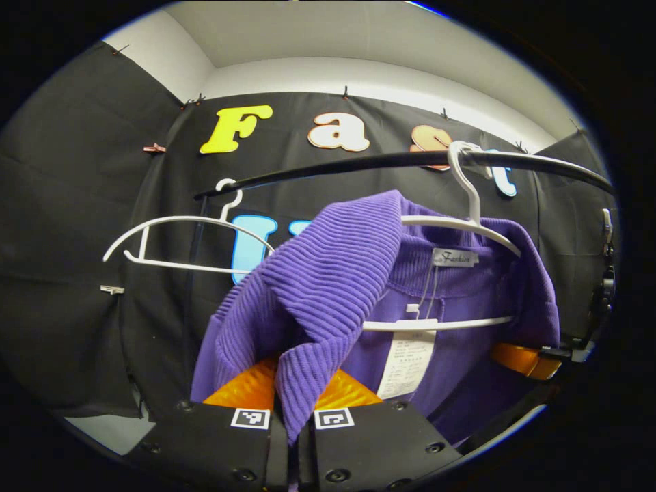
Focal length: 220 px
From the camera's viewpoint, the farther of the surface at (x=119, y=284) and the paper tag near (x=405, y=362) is the surface at (x=119, y=284).
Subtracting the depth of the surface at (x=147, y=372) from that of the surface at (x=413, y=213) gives -41 cm.
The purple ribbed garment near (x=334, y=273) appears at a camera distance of 10 cm.
